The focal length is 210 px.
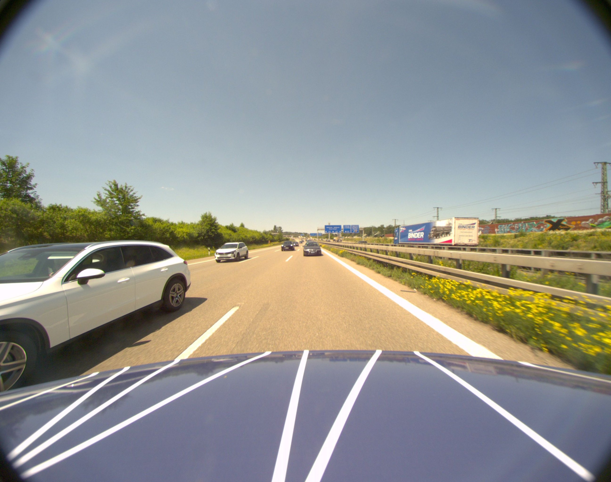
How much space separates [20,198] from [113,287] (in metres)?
25.6

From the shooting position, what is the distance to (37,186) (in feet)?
62.9

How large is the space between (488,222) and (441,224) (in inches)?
184

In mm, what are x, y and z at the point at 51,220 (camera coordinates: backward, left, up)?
(-18530, 22078, 1943)

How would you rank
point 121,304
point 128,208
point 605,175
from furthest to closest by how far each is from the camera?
point 605,175
point 128,208
point 121,304

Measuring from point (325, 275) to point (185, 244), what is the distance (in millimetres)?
35871

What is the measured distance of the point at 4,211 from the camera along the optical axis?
51.4 feet

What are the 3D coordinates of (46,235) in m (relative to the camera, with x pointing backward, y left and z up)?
(-20.45, 24.79, 0.78)

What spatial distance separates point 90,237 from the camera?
74.6ft

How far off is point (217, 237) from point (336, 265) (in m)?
37.7

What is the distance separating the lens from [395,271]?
10015mm

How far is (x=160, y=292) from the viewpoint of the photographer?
4.46 meters

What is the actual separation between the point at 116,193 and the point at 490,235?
39.9 meters

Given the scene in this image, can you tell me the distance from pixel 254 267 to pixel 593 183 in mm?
54647

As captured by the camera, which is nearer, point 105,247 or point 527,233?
point 105,247

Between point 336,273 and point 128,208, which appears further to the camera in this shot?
point 128,208

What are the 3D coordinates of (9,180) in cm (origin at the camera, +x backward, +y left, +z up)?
(-1784, 2475, 523)

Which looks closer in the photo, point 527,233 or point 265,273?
point 265,273

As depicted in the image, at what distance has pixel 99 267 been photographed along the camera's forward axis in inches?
137

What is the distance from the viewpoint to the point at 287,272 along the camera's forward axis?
36.9 ft

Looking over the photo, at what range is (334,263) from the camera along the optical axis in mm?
15100

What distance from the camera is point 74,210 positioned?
67.2ft

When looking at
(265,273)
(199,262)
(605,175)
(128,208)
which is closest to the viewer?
(265,273)
